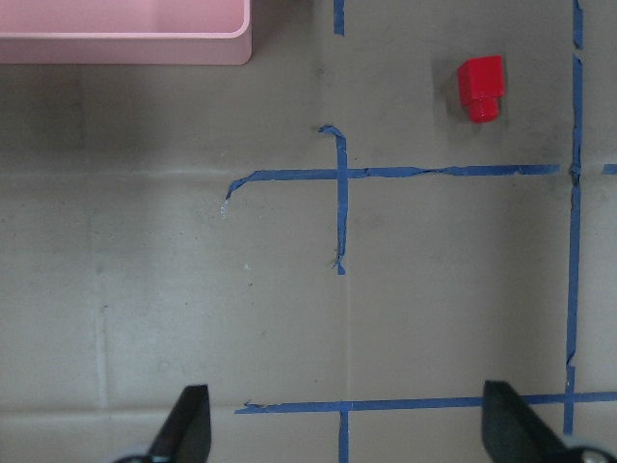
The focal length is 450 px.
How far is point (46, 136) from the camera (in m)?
0.437
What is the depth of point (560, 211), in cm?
45.8
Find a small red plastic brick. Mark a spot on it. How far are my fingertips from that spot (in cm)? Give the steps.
Where the fingertips would meet: at (343, 393), depth ≈ 16.0 cm
Small red plastic brick: at (480, 85), depth ≈ 41.3 cm
Forward = object depth - fingertip depth = 41.3 - 16.0 = 25.3 cm
Right of the fingertips ≈ 14.5 cm
Down from the fingertips ≈ -19.3 cm
Straight-line distance = sqrt(forward^2 + right^2 + down^2) = sqrt(25.3^2 + 14.5^2 + (-19.3)^2) = 35.0 cm
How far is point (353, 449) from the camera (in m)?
0.471
